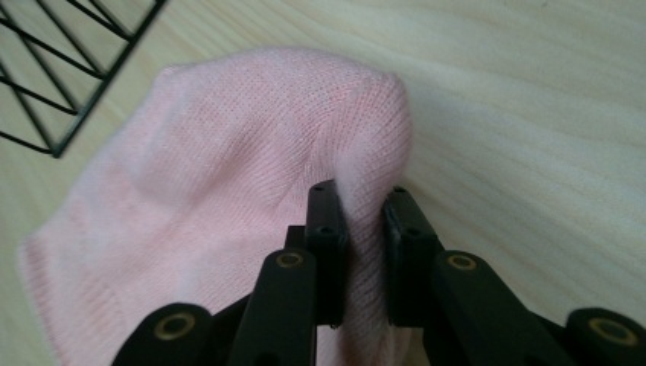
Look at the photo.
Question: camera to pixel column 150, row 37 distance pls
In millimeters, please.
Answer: Roughly 213 mm from the viewpoint.

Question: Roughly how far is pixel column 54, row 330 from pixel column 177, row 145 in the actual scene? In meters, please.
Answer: About 0.132 m, straight-line.

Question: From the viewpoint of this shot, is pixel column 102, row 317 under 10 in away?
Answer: Yes

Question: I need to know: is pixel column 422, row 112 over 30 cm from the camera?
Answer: No

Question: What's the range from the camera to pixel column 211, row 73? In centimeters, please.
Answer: 11.4 cm, roughly.

